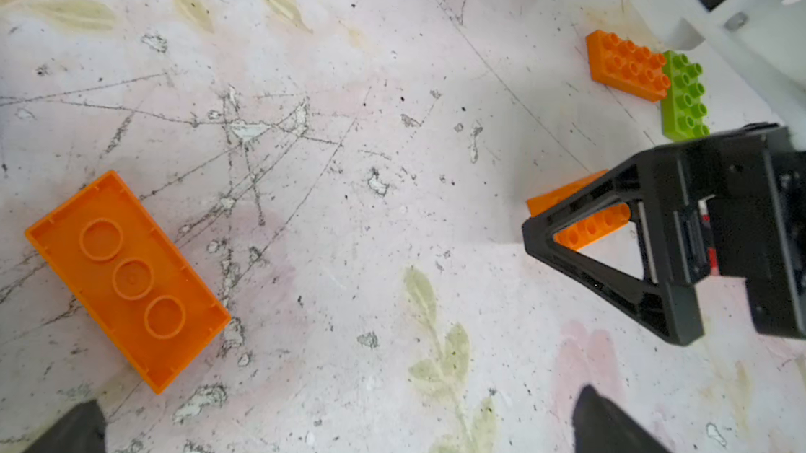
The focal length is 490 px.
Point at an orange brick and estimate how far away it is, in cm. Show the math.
Position in the image: (99, 240)
Endpoints: (67, 200), (194, 358)
Apparent size = sqrt((194 - 67)**2 + (358 - 200)**2) = 203 px
Physical size ~ 6.4 cm
Depth = focal length * physical size / apparent size = 490 * 6.4 / 203 = 15.4 cm
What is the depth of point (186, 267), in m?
0.17
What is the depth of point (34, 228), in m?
0.15
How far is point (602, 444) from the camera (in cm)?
8.7
